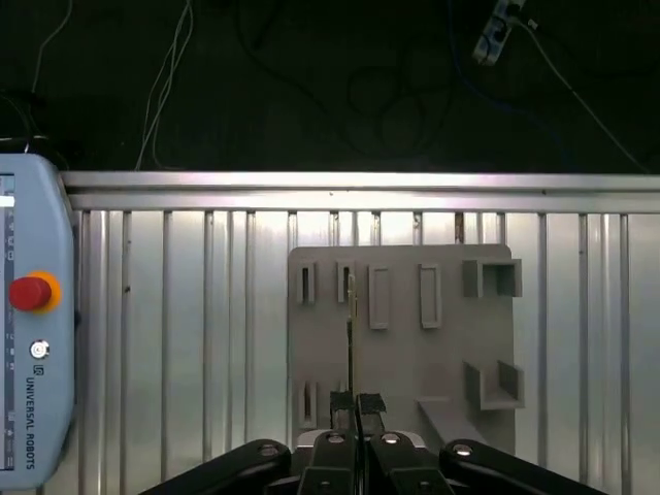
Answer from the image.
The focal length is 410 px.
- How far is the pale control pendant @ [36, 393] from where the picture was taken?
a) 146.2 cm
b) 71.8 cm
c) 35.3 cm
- c)
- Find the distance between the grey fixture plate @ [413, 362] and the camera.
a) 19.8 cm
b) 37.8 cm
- b)
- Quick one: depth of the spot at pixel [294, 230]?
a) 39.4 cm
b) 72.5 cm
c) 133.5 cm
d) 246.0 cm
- a)
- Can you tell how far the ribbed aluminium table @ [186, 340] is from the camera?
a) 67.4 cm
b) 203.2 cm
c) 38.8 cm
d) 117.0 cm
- c)
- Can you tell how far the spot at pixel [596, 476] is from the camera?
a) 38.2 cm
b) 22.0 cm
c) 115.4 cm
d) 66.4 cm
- a)
